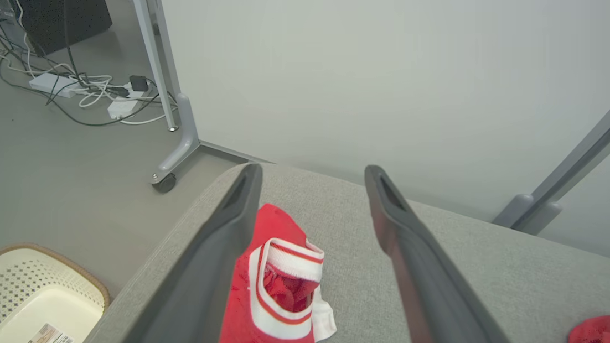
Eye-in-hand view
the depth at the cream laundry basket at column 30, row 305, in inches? 23.8in
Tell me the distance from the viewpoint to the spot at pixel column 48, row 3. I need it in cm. 135.2cm
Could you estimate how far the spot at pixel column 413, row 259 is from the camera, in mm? 68mm
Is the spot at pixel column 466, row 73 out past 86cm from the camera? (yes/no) No
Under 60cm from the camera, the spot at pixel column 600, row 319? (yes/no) Yes
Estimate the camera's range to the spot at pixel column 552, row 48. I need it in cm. 41.1cm
